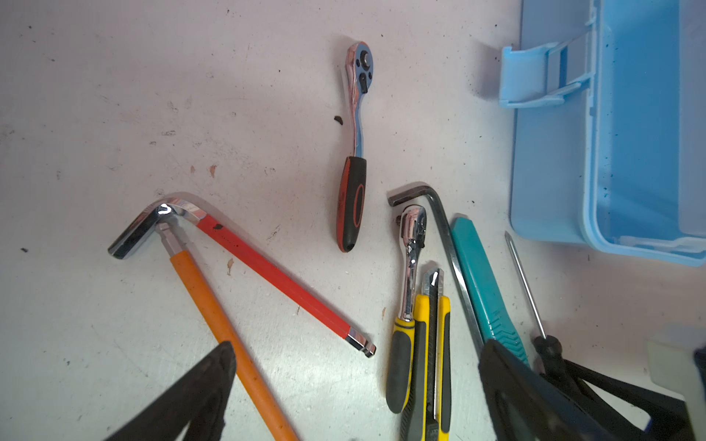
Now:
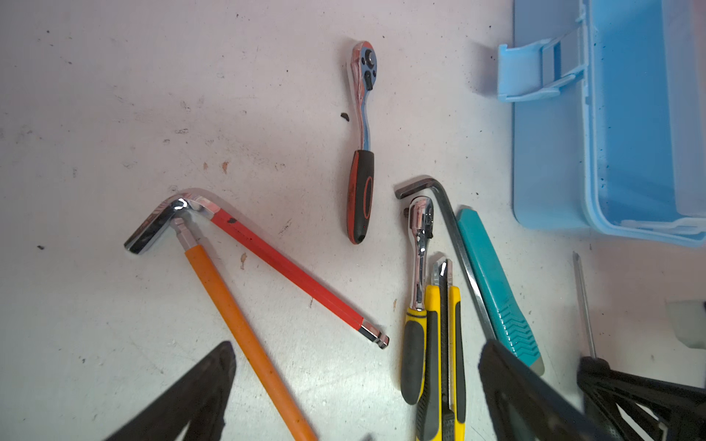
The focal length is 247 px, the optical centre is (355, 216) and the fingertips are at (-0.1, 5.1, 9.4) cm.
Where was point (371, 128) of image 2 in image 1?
[365, 132]
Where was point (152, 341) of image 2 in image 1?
[137, 345]
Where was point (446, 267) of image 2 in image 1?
[438, 277]
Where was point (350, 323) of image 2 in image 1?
[337, 332]
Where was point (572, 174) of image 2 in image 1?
[572, 187]
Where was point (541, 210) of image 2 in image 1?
[538, 221]
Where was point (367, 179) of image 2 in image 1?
[358, 187]
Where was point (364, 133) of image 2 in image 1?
[357, 138]
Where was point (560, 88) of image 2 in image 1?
[564, 96]
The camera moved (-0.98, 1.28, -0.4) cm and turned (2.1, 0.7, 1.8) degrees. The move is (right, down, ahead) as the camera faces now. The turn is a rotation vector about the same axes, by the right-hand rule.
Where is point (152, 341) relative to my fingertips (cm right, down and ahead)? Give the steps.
Match in image 1: (137, 345)
Lens distortion: small
Corrected for the turn = (137, 345) rotated by (-2.1, -0.7, -1.8) degrees = (131, 365)
Disparity in y = 365 - 341 = 24 px
Pixels from centre = 365 - 216 = 149 px
Depth = (focal length · move down - pixels from centre · move ahead) / disparity = (247 · 1.28 - 149 · (-0.4)) / 24 = (316.16 - (-59.6)) / 24 = 375.76 / 24 = 15.7 cm
Right of the camera ≈ -13.0 cm
Down from the camera ≈ 7.4 cm
Offset = (right, down, depth) - fingertips = (-13.0, 7.4, 15.7) - (-0.1, 5.1, 9.4) = (-12.9, 2.3, 6.3) cm
Would closing now pinch that exact spot? no
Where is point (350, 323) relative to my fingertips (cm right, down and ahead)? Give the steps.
Match in image 1: (337, 332)
Lens distortion: small
Corrected for the turn = (337, 332) rotated by (-2.1, -0.7, -1.8) degrees = (337, 344)
Disparity in y = 344 - 323 = 21 px
Pixels from centre = 344 - 216 = 128 px
Depth = (focal length · move down - pixels from centre · move ahead) / disparity = (247 · 1.28 - 128 · (-0.4)) / 21 = (316.16 - (-51.2)) / 21 = 367.36 / 21 = 17.5 cm
Right of the camera ≈ -0.3 cm
Down from the camera ≈ 7.1 cm
Offset = (right, down, depth) - fingertips = (-0.3, 7.1, 17.5) - (-0.1, 5.1, 9.4) = (-0.2, 2.0, 8.1) cm
Would closing now pinch that exact spot? no
